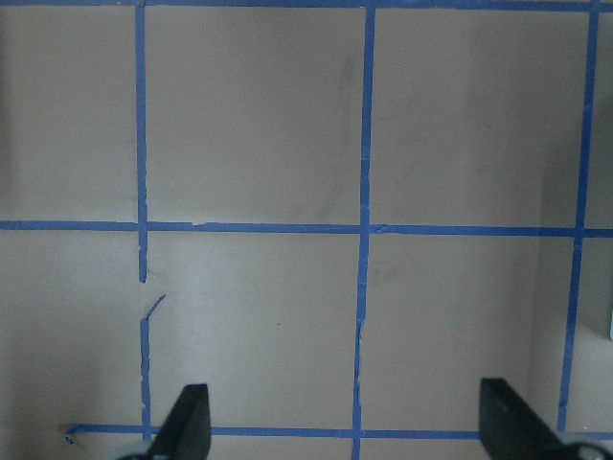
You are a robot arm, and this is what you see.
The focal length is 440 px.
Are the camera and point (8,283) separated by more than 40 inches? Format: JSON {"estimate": false}
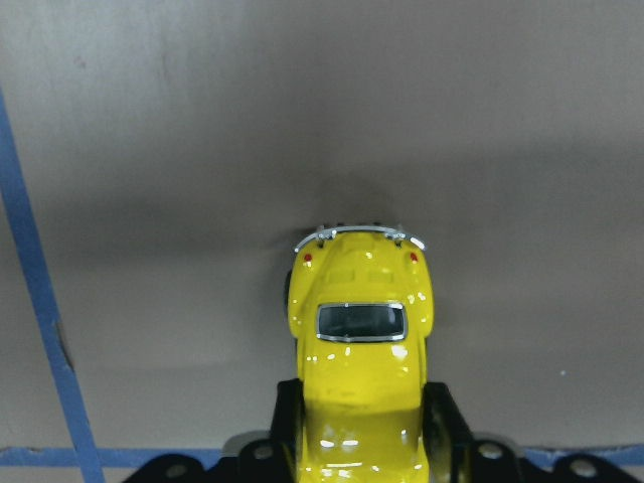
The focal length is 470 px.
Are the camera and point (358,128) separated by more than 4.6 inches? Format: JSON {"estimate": true}
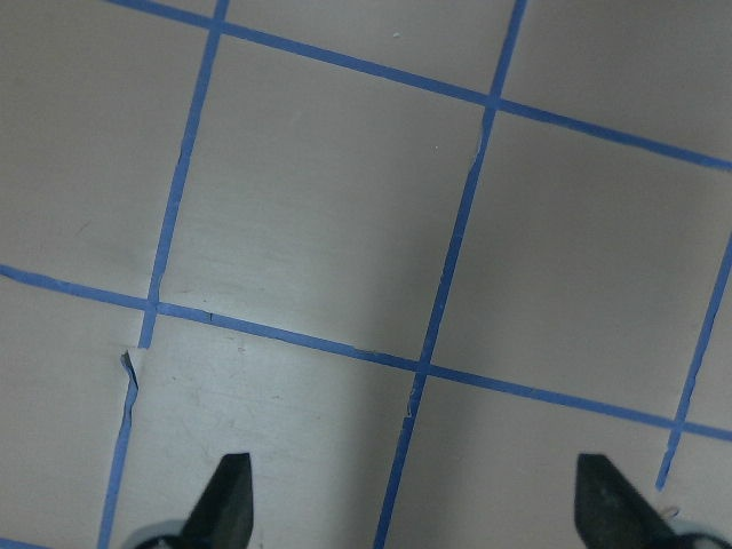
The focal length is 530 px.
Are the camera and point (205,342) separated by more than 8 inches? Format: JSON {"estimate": true}
